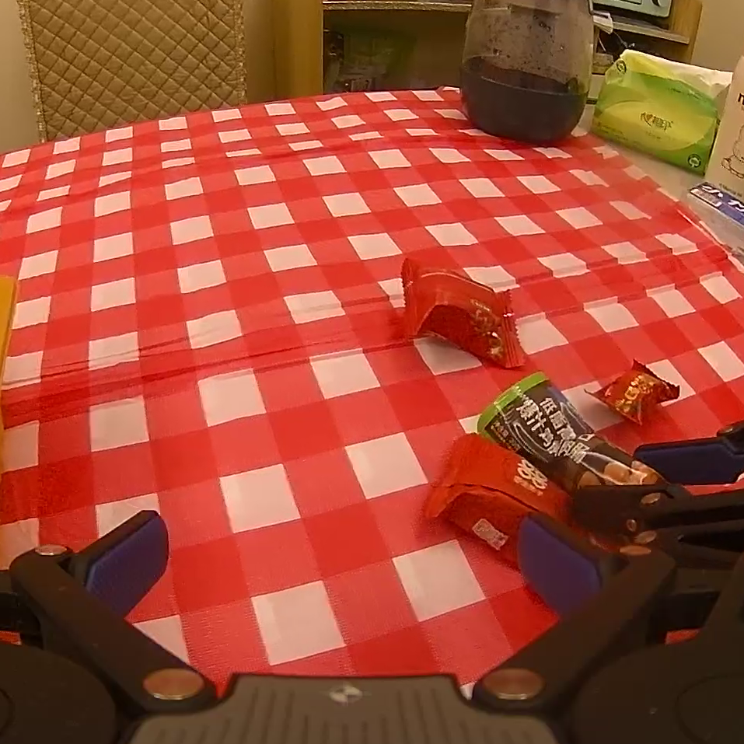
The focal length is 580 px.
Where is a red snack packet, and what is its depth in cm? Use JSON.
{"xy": [452, 307], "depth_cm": 26.9}
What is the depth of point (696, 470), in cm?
19.3
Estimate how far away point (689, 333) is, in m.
0.307
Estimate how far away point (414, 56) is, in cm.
127.5
